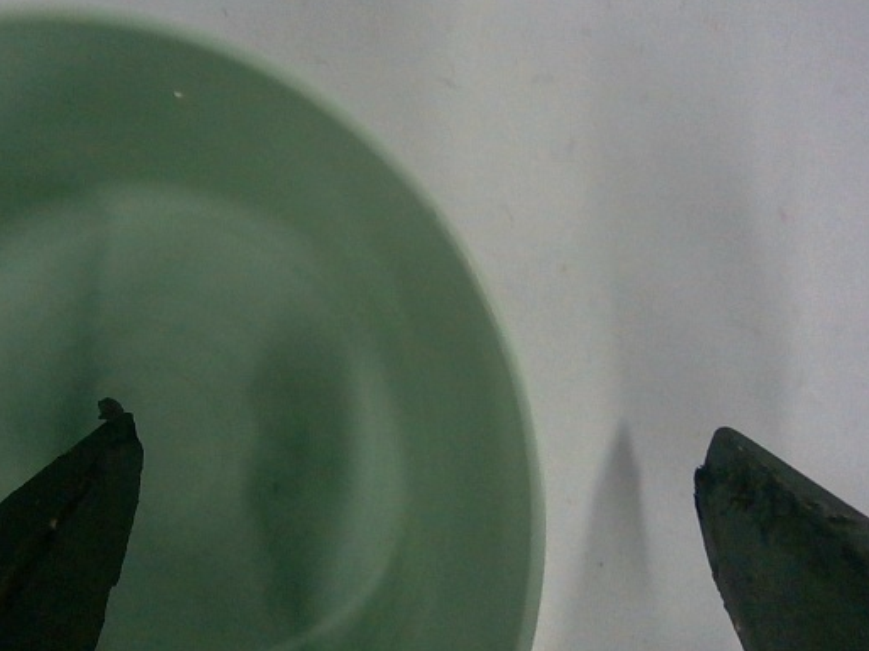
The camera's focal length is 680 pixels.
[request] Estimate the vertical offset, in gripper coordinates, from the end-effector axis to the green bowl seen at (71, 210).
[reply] Move the gripper 24 millimeters up.
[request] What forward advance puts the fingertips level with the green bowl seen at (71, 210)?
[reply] Around 30 millimeters to go.
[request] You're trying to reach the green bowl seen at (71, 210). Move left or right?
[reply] From what I can see, left.
